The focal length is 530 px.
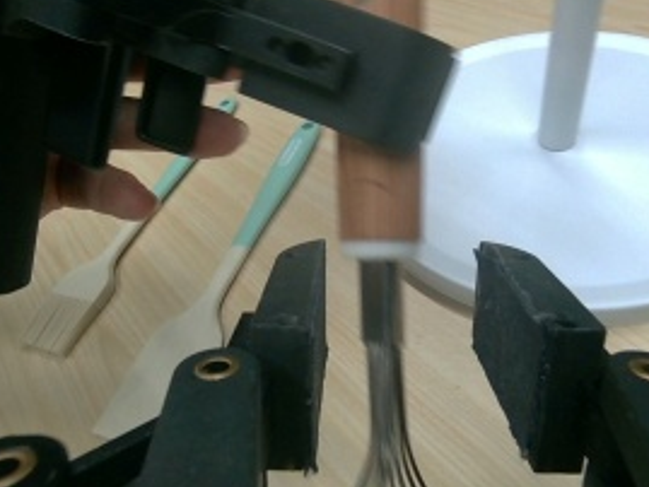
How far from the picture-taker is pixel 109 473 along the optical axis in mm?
66

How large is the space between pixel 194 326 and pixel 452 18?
0.29 meters

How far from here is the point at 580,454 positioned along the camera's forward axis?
0.07 m

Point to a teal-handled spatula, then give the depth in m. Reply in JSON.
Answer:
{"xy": [235, 261], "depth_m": 0.268}

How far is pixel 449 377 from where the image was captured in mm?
205

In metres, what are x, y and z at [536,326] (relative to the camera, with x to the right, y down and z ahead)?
(0.030, 0.012, 0.073)

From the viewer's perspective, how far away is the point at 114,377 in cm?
24.5

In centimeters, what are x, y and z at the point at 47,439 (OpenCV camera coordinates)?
(-3.2, 2.3, 6.2)

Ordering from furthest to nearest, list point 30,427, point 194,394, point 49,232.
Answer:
1. point 49,232
2. point 30,427
3. point 194,394

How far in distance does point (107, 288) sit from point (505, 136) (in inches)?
8.77

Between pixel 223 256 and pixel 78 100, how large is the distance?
0.13 meters

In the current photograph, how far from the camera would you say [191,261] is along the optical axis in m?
0.28

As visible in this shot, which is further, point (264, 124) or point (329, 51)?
point (264, 124)

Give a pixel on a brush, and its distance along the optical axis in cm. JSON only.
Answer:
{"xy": [104, 283], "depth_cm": 27.7}

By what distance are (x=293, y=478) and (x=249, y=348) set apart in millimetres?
140

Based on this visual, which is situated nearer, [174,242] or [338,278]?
[338,278]

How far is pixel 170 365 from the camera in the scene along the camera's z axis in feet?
0.79

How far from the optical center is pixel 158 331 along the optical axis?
25.5cm

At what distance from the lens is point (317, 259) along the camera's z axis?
100mm

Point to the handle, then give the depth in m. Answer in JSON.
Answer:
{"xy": [379, 201], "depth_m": 0.116}
